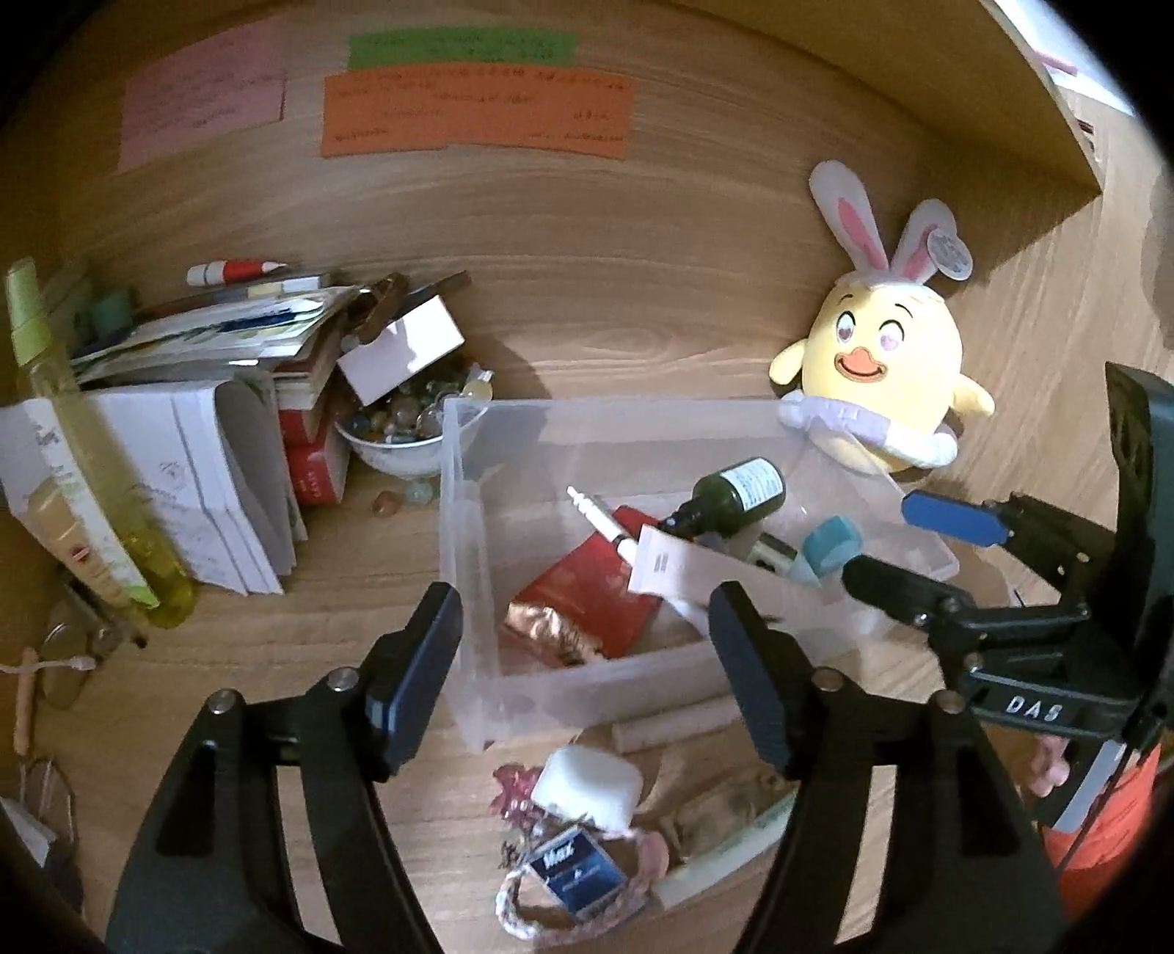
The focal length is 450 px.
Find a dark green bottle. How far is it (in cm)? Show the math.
Location: (748, 492)
Endpoints: (706, 476), (737, 532)
Apparent size = √((737 − 706)² + (532 − 476)²) = 64 px
Real size ≈ 3.9 cm
Distance = focal length × real size ÷ apparent size = 450 × 3.9 ÷ 64 = 27.4 cm
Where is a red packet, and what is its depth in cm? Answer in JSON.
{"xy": [585, 588], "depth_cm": 21.4}
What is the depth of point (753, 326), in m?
0.387
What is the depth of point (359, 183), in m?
0.224
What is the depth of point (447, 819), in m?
0.142
